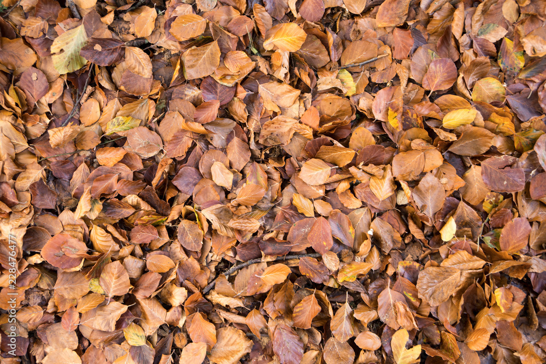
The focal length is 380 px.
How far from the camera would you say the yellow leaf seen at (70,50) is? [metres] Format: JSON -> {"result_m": 0.593}
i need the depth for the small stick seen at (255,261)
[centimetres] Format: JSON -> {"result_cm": 58.5}
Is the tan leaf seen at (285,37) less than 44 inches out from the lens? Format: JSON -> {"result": true}
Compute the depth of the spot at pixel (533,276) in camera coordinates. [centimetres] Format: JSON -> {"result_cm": 58.2}
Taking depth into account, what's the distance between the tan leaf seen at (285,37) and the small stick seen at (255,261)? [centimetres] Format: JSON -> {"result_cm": 34.6}
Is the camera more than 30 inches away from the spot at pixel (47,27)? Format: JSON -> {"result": false}
